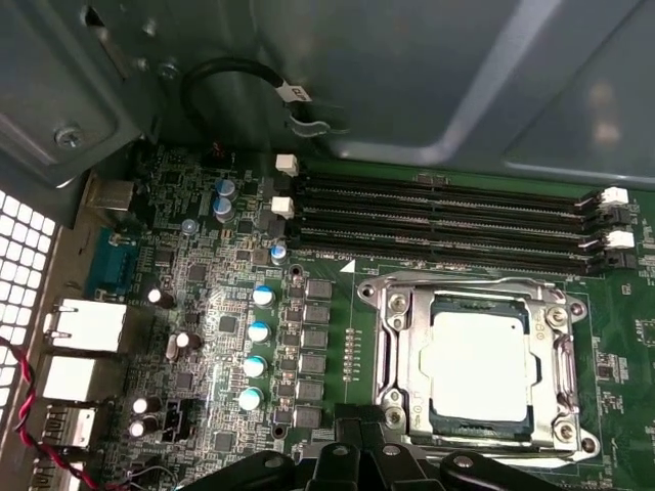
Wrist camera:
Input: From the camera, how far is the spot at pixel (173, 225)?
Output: About 18.2 cm.
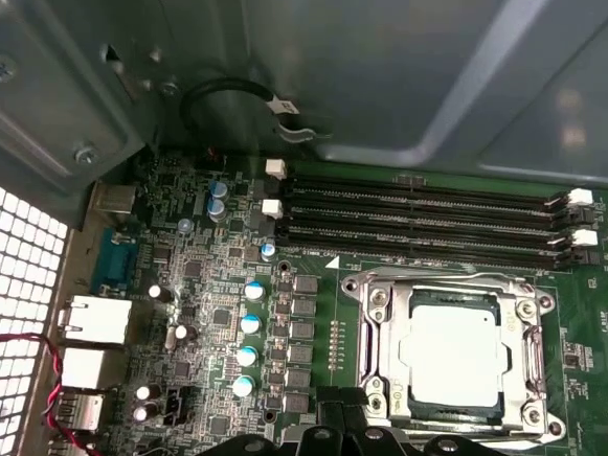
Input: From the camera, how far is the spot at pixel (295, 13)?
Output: About 12.9 cm.
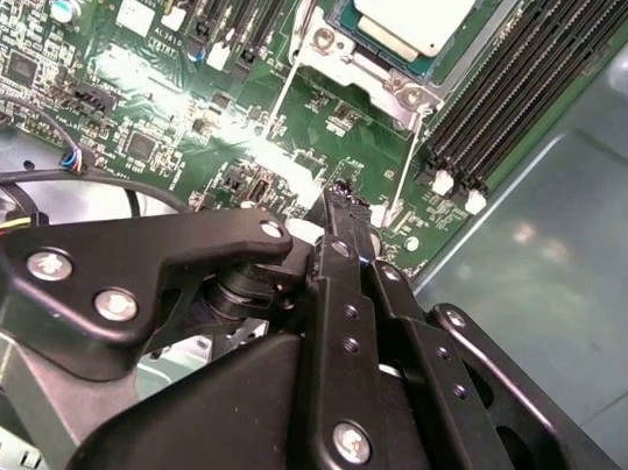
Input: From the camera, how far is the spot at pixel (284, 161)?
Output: About 22.6 cm.
